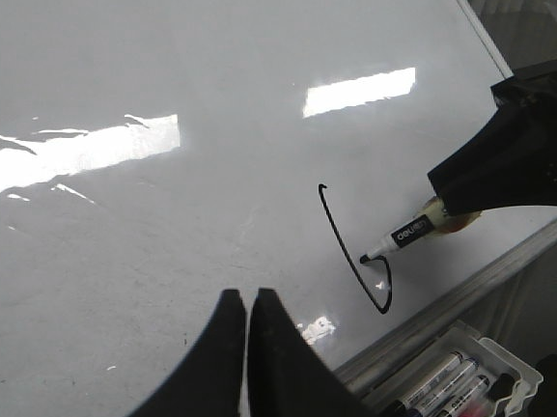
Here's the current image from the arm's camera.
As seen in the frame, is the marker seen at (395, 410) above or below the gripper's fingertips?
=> below
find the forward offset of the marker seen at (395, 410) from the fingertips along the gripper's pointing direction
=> 26.1cm
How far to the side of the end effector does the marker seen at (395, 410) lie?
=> 14.6cm right
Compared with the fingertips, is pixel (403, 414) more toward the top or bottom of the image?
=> bottom
